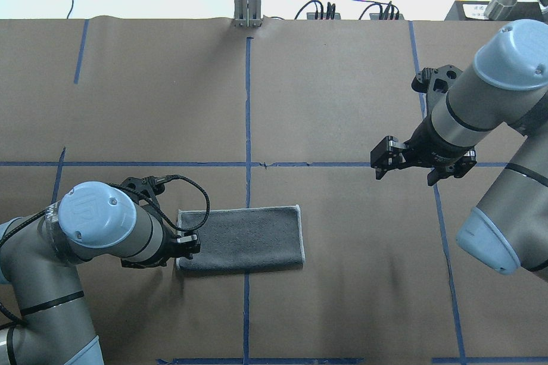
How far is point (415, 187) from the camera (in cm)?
88.5
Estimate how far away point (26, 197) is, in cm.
86.1
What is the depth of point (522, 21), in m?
0.426
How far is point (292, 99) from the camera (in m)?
0.959
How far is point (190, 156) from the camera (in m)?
0.902
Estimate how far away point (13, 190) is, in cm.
87.1
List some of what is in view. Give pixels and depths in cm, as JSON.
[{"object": "black flat box", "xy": [460, 11], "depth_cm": 111.1}, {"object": "aluminium frame post", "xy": [247, 13], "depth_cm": 99.0}, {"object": "silver metal cylinder", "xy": [497, 10], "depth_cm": 107.9}]
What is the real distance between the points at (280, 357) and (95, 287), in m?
0.375
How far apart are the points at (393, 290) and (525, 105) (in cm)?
44.5
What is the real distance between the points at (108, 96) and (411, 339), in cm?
82.2
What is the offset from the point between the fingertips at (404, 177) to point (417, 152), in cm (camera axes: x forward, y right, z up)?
-11.8, -2.2, 2.5
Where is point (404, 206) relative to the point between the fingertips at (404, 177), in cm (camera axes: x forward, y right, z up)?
14.3, 5.2, -4.8
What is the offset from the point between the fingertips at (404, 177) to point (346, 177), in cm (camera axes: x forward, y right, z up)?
16.8, -6.3, 1.4
